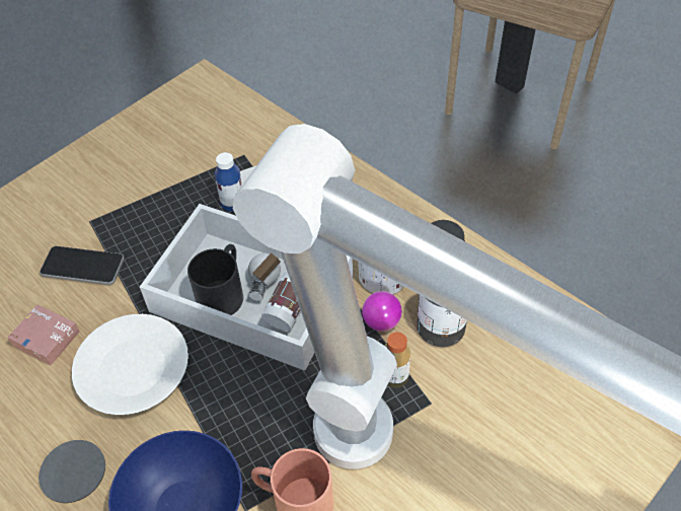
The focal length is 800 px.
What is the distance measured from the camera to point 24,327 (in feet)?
4.43

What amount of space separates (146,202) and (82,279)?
0.21m

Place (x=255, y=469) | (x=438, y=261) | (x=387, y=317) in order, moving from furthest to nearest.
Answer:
(x=387, y=317) → (x=255, y=469) → (x=438, y=261)

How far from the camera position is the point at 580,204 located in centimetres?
251.3

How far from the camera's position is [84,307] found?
1409 mm

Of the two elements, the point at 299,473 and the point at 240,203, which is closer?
the point at 240,203

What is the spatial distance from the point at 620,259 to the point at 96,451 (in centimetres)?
168.4

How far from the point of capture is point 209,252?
136.2 centimetres

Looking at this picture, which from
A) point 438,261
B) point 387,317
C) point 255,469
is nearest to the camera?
point 438,261

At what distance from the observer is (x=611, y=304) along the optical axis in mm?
2278

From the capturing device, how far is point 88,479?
1.21m

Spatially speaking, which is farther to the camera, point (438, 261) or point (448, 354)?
point (448, 354)

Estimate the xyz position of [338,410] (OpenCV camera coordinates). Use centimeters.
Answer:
(-0.2, 20.9, 108.6)

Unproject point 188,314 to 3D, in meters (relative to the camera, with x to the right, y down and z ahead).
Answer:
(-0.253, 0.099, 1.339)

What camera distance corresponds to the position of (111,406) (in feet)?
4.17

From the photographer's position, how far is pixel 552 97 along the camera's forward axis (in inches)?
111.01

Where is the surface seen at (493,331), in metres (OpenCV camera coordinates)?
(0.155, 0.077, 0.818)

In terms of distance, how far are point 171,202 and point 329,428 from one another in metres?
0.59

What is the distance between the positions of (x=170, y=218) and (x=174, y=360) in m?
0.32

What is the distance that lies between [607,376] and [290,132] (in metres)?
0.41

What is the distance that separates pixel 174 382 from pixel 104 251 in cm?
32.5

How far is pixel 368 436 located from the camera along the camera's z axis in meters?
1.19
